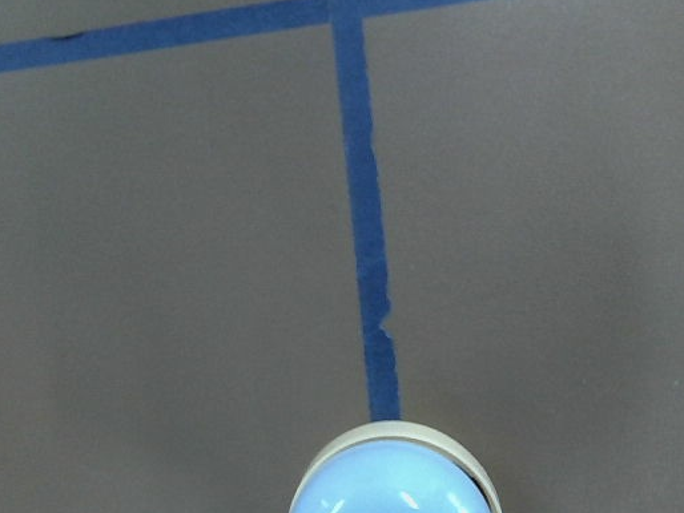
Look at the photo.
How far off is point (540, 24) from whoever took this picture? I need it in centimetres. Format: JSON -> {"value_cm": 20.2}
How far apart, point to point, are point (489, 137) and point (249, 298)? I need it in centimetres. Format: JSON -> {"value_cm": 9.8}
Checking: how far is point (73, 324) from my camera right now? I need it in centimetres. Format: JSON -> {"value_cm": 22.1}
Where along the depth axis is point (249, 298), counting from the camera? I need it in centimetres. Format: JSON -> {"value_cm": 21.3}
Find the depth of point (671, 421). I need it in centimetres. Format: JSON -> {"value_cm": 19.2}
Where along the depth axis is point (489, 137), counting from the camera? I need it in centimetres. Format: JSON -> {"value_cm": 20.3}
